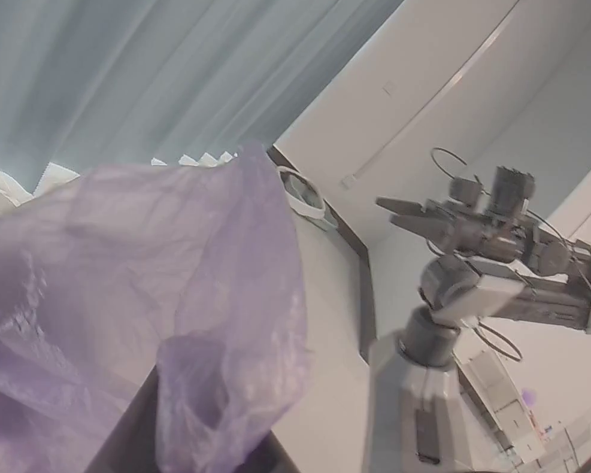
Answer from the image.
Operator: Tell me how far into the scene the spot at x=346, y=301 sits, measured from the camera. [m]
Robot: 1.66
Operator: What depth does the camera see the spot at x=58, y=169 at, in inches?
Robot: 23
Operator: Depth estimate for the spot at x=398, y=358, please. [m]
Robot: 0.46
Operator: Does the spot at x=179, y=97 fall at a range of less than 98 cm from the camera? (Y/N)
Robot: Y.
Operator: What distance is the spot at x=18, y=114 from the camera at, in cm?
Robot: 38
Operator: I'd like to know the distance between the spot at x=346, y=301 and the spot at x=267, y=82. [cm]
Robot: 113
